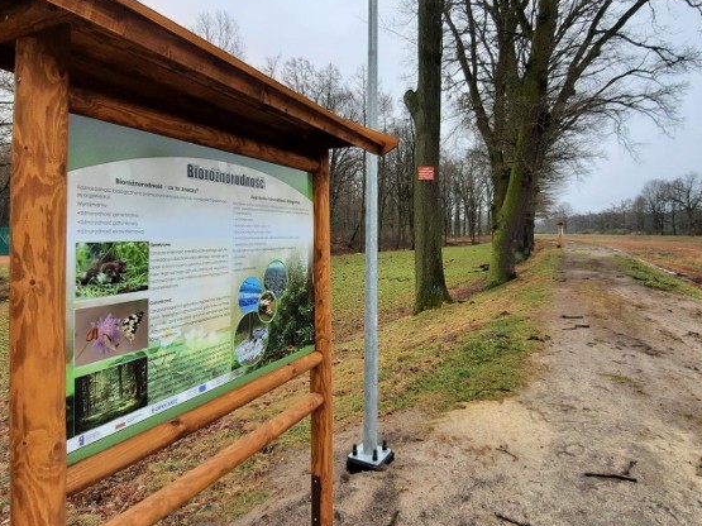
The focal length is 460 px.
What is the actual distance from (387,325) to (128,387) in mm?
8523

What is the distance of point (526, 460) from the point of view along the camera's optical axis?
11.9 feet

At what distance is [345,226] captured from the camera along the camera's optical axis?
138 feet

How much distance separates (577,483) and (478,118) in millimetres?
14379

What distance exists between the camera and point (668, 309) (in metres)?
9.41

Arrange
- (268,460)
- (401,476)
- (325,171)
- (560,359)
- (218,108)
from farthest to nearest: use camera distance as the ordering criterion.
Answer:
(560,359), (268,460), (401,476), (325,171), (218,108)

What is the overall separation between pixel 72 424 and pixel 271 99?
1.38m

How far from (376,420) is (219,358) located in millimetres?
1882

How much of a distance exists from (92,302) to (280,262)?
3.55ft

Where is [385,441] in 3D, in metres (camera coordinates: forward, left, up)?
(4.06, -0.30, -1.51)

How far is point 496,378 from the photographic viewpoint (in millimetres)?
5335

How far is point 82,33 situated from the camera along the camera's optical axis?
1.33 m

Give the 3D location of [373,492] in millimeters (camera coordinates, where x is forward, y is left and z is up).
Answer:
(3364, -166, -1596)

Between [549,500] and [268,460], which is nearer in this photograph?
[549,500]

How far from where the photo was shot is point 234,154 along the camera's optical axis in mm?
2164

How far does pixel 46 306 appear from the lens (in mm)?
1363

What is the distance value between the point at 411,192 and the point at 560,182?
11794 millimetres

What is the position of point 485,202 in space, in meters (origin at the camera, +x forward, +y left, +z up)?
(50.63, -15.16, 6.99)

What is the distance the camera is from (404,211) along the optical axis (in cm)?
4141

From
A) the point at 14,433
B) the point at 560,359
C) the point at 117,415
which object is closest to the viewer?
the point at 14,433

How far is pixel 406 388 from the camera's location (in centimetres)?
545

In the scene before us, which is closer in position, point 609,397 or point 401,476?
point 401,476

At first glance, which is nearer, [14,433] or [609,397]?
[14,433]
